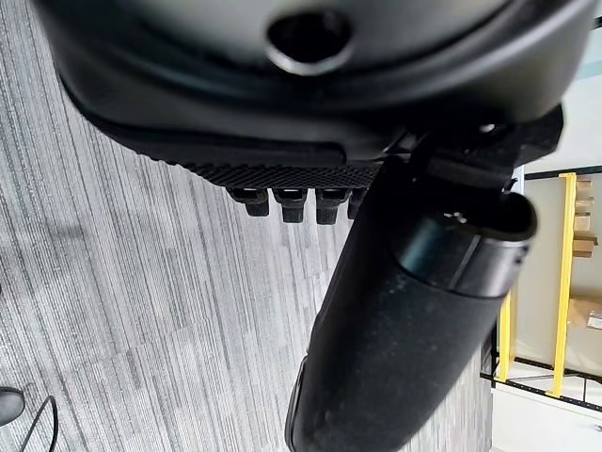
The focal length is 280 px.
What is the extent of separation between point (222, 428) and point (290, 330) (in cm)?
31.3

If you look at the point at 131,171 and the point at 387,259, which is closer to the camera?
the point at 387,259

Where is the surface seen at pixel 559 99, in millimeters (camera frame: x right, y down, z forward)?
(46, -26, 54)

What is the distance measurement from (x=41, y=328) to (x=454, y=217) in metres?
0.697

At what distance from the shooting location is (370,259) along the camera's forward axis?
0.069 m

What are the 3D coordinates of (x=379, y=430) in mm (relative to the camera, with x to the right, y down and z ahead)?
(19, 56, 84)

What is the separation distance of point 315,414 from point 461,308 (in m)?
0.058

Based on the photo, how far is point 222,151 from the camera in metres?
0.067

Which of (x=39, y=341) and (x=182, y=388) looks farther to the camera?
(x=182, y=388)

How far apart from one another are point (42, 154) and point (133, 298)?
30.1 cm

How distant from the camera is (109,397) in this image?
1.901 ft

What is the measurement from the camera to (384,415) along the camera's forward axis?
0.081 meters

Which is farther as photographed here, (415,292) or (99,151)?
(99,151)

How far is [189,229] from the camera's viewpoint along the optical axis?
667 millimetres

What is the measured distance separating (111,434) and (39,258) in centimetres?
38.3

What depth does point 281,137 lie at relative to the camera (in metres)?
0.061

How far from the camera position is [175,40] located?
4.4cm

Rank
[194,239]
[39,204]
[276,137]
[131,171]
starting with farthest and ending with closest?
[194,239]
[131,171]
[39,204]
[276,137]

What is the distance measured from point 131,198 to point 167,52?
2.098 ft

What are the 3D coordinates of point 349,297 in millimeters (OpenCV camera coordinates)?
(9, 16, 75)

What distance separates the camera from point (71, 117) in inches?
20.07

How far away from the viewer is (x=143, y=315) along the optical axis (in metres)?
0.611

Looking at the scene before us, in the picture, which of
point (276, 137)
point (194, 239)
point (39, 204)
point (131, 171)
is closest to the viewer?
point (276, 137)
